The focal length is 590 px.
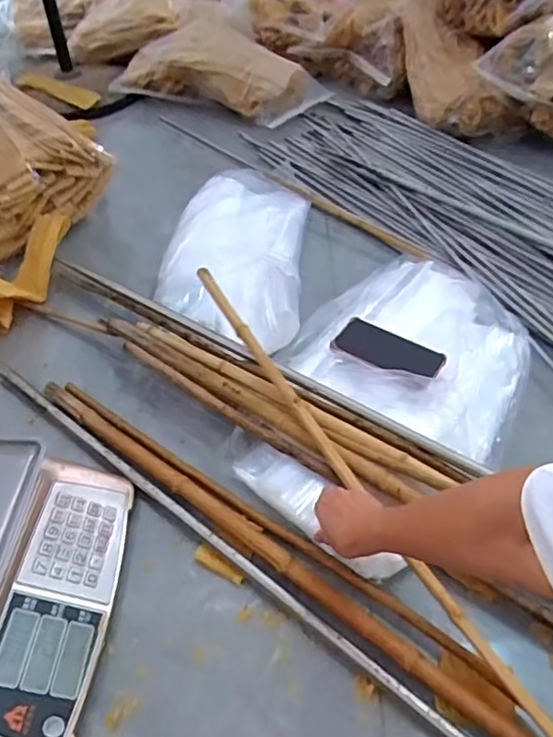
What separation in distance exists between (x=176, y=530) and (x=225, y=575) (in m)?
0.085

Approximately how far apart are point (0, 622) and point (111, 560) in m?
0.129

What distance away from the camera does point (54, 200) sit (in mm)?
1125

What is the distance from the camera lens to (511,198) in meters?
1.221

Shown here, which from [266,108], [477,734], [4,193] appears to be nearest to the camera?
[477,734]

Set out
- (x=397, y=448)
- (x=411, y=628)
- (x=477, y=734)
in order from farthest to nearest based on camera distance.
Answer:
(x=397, y=448), (x=411, y=628), (x=477, y=734)

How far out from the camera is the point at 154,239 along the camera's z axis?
1314mm

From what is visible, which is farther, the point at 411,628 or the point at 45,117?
the point at 45,117

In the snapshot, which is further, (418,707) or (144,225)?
(144,225)

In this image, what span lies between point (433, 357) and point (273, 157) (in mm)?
759

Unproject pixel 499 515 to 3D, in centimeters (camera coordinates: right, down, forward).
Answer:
(15.2, 10.0, 40.1)

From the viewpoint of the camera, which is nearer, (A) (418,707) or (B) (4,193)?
(A) (418,707)

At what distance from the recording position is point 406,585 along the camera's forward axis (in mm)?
677

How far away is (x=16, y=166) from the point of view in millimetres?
1062

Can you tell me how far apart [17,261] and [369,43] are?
1.110 meters

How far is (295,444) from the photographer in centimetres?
76.2

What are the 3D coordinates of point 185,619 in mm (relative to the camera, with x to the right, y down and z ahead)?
(-101, 280, 657)

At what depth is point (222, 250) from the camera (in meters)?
1.027

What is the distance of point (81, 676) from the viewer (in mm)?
605

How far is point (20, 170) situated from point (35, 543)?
705 mm

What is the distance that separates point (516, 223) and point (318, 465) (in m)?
0.722

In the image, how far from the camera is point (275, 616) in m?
0.664

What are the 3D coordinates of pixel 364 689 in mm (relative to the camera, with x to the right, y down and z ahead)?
(92, 337, 618)
